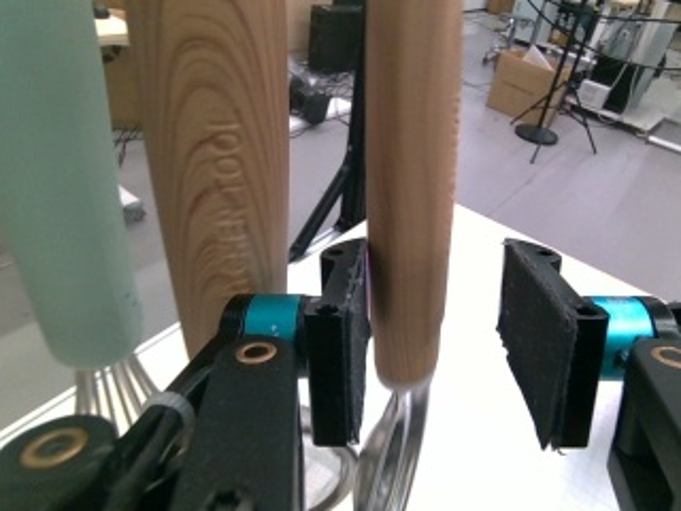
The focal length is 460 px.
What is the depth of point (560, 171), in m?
2.481
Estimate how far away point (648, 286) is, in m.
1.767
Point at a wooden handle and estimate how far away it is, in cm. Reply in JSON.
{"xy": [207, 45], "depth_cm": 8.2}
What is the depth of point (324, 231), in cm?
170.3
